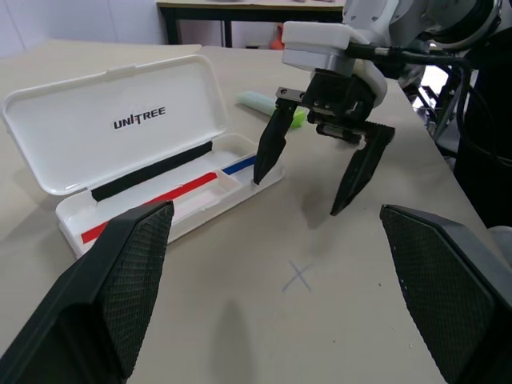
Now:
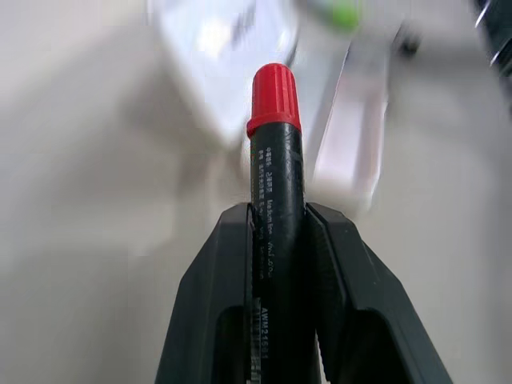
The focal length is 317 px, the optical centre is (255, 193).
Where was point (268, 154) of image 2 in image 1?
moved
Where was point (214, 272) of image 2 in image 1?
on the gripper
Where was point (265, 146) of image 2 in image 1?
moved
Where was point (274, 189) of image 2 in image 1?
moved
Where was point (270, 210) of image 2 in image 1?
moved
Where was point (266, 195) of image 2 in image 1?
moved
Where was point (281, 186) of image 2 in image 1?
moved
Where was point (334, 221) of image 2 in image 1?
on the gripper
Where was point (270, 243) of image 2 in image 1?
moved
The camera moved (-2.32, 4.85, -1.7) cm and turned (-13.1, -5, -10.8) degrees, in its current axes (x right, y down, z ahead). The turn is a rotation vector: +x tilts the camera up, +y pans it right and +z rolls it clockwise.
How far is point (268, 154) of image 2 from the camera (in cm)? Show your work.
Match in image 1: it moved, so can't triangulate
Estimated depth ≈ 9.7 cm
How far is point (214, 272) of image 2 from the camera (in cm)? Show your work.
Match in image 1: it moves with the camera, so can't triangulate
Estimated depth ≈ 6.2 cm
